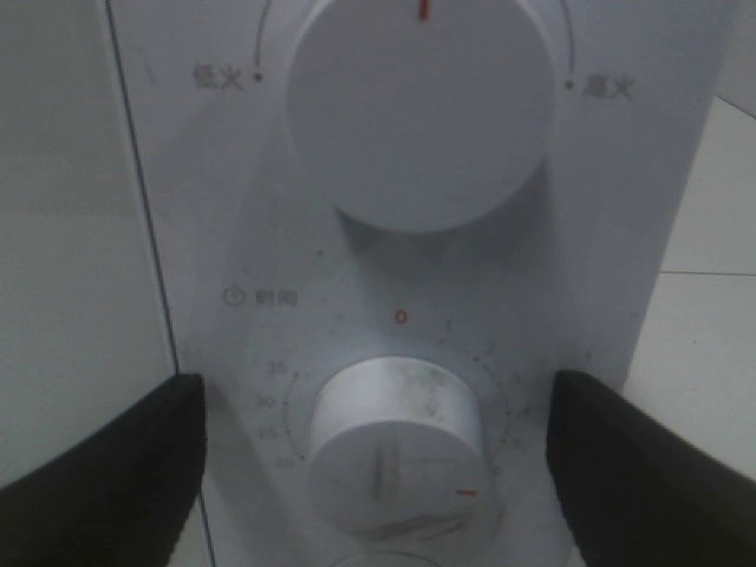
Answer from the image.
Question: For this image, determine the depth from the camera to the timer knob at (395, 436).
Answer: About 113 millimeters.

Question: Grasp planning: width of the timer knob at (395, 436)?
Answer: About 35 millimeters.

